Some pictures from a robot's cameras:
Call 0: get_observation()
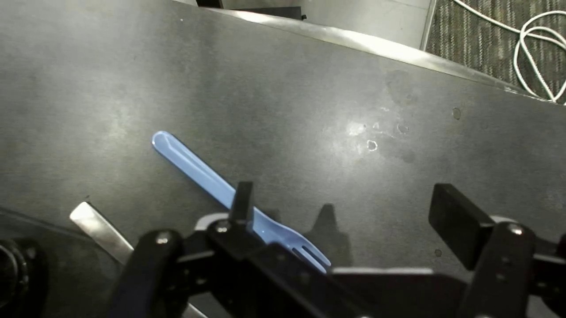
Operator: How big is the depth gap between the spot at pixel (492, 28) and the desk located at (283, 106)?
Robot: 37.1 inches
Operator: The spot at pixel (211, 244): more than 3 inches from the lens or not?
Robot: yep
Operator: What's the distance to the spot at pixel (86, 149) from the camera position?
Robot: 10.6 inches
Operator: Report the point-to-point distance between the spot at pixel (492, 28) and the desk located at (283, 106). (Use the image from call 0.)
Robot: 51.4 inches
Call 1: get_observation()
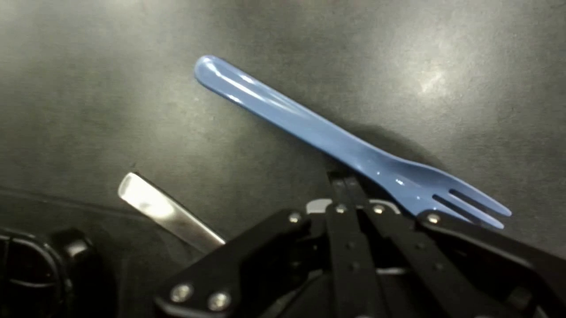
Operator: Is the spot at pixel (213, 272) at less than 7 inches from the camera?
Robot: yep
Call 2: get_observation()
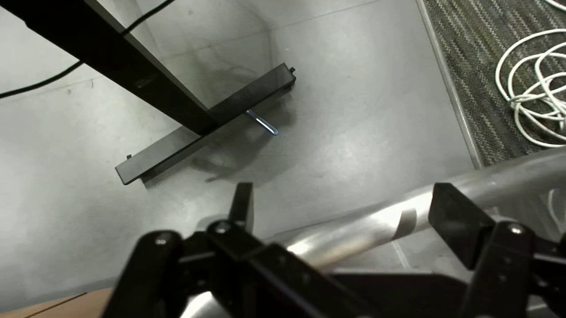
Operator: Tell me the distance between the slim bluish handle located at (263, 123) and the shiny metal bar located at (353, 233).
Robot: 32.6 inches
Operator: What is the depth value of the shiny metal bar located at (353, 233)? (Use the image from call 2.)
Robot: 7.0 inches
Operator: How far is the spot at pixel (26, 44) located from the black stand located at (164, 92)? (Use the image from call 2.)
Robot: 33.2 inches
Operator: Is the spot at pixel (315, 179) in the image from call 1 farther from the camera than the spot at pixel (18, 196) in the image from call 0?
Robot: nope
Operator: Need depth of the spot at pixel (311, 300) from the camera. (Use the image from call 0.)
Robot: 2.9 inches
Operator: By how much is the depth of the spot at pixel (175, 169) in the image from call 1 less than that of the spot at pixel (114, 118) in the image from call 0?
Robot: 2.9 inches
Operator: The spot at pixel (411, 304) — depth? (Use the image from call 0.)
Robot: 3.3 inches
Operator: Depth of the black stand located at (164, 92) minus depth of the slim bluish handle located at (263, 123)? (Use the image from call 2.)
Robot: -13.8 inches
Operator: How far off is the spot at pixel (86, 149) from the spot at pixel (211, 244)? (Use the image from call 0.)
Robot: 8.5 inches
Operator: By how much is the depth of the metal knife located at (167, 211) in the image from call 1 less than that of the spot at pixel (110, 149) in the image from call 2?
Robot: 33.3 inches
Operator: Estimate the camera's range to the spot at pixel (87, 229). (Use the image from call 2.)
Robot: 39.6 inches
